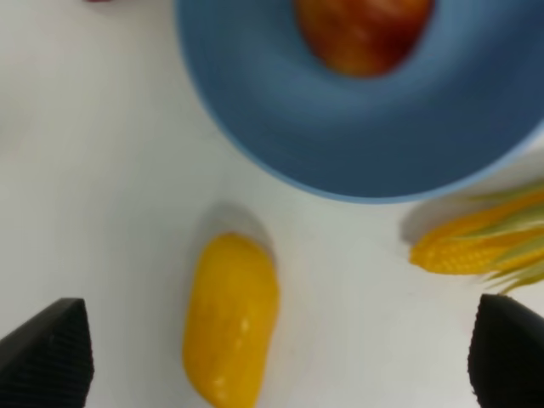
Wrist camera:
> Is the Euclidean distance from the gripper fingertips to the bowl at column 340, row 137 at most 30 cm?
yep
> Is the pomegranate close enough for the gripper's fingertips, given they can travel 8 cm at most?
nope
